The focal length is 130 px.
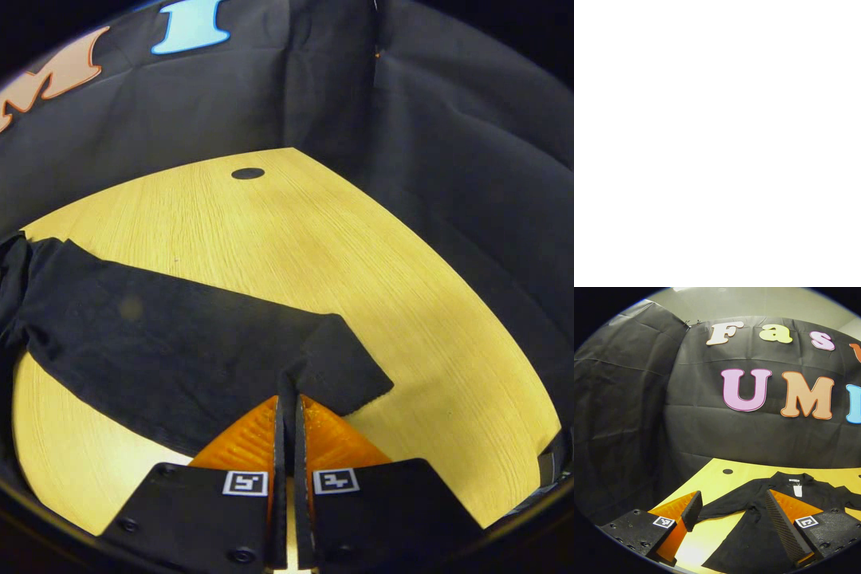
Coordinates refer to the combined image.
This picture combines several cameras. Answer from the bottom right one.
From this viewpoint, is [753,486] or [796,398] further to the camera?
[796,398]

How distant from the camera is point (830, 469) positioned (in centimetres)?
50.0

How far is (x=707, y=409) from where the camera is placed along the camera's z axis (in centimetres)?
75.9

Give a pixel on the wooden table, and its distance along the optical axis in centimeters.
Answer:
(719,474), 54.6 centimeters

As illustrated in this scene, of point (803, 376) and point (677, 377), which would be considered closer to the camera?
point (803, 376)

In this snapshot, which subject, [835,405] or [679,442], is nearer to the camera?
[835,405]

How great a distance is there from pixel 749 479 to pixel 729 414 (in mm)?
422

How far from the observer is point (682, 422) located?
817mm

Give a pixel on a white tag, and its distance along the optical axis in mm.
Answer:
[797, 490], 377 mm

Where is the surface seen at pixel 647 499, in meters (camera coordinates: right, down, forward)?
(-0.451, 0.464, 0.573)

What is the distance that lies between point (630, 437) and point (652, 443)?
0.199 metres

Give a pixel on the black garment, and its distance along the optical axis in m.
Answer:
(759, 510), 0.287 m

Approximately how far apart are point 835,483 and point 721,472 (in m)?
0.590

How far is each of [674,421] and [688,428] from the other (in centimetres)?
12.3

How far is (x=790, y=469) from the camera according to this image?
587 millimetres

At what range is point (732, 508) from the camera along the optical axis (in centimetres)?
31.7

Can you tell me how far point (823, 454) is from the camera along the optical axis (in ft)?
1.798

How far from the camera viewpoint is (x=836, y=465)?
51.3 cm

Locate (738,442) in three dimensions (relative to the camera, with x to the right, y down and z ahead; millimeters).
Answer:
(123, 75, 723)

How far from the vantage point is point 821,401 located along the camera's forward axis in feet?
1.697
